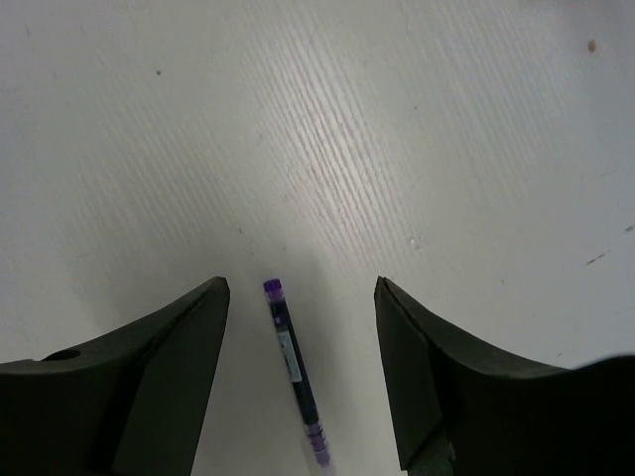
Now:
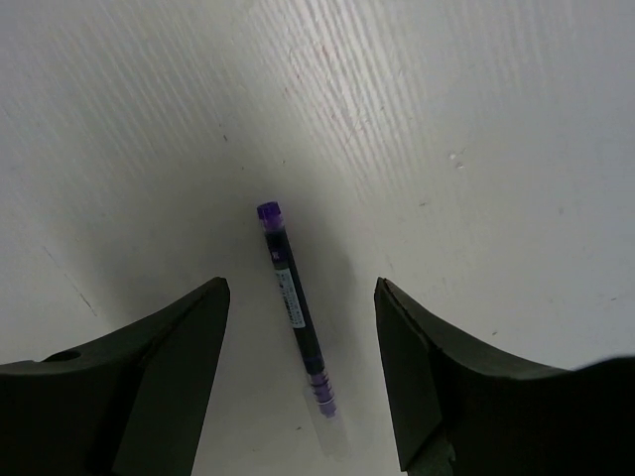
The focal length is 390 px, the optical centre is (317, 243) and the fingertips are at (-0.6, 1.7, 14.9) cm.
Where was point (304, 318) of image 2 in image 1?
[301, 374]
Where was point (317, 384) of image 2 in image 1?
[313, 434]
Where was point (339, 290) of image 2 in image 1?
[330, 350]
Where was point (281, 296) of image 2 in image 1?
[281, 354]
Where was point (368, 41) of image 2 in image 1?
[344, 162]
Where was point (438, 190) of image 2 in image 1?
[403, 267]
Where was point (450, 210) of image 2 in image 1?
[415, 283]
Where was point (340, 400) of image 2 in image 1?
[334, 452]
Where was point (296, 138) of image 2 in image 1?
[293, 230]
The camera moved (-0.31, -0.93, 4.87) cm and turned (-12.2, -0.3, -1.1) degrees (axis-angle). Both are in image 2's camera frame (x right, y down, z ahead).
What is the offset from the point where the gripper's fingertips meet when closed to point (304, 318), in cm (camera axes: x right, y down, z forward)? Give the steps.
Match in image 1: (301, 374)
Lens distortion: small
Without the rotation = (301, 374) rotated by (12.2, 0.3, 1.1) degrees = (302, 286)
Shift in y = 286 - 318 = -32 px
Pixels from centre = 286 - 243 = 43 px
Depth = (focal length * move down - pixels from centre * move ahead) / shift = (390 * (-0.93) - 43 * 4.87) / (-32) = (-362.7 - 209.41) / (-32) = -572.11 / (-32) = 17.9 cm
Right of the camera = (x - centre x) * depth / focal length = (304 - 317) * 17.9 / 390 = -0.6 cm
Down from the camera = (y - centre y) * depth / focal length = (318 - 243) * 17.9 / 390 = 3.4 cm
Offset = (right, down, depth) - fingertips = (-0.6, 3.4, 17.9) - (-0.6, 1.7, 14.9) = (0.0, 1.7, 3.0) cm
Between the fingers? no
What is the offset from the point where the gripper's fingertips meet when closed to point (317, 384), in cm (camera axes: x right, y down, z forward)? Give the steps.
Match in image 1: (313, 434)
Lens distortion: small
Without the rotation = (313, 434) rotated by (12.2, 0.3, 1.1) degrees = (313, 339)
Shift in y = 339 - 384 = -45 px
Pixels from centre = 339 - 243 = 96 px
Depth = (focal length * move down - pixels from centre * move ahead) / shift = (390 * (-0.93) - 96 * 4.87) / (-45) = (-362.7 - 467.52) / (-45) = -830.22 / (-45) = 18.4 cm
Right of the camera = (x - centre x) * depth / focal length = (317 - 317) * 18.4 / 390 = 0.0 cm
Down from the camera = (y - centre y) * depth / focal length = (384 - 243) * 18.4 / 390 = 6.7 cm
Offset = (right, down, depth) - fingertips = (0.0, 6.7, 18.4) - (-0.6, 1.7, 14.9) = (0.6, 5.0, 3.5) cm
Between the fingers? no
